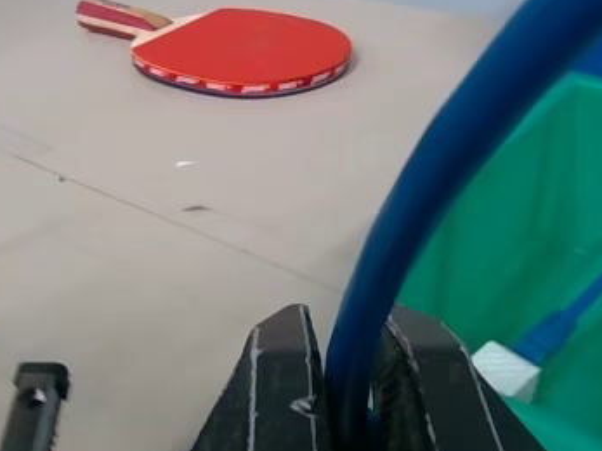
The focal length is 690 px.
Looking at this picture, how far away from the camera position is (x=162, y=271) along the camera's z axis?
0.981ft

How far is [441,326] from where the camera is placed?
8.2 centimetres

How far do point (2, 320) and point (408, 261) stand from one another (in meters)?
0.245

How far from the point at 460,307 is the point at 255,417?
0.177 metres

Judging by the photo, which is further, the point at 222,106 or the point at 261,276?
the point at 222,106

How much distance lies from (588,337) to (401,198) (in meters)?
0.216

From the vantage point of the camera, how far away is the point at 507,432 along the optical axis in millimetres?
66

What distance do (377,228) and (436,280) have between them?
0.152 metres

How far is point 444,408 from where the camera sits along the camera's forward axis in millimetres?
67

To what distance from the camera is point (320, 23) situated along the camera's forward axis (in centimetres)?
56.4

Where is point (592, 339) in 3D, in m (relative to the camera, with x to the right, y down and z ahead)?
(0.107, 0.042, 0.251)

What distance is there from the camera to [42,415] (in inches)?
6.35

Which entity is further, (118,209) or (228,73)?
(228,73)

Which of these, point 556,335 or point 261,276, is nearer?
point 556,335

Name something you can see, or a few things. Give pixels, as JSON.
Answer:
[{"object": "blue cable", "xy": [457, 150]}]

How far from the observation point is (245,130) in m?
0.421

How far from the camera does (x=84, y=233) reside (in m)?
0.325

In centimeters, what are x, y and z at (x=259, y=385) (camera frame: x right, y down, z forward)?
(-0.4, 1.7, 7.1)
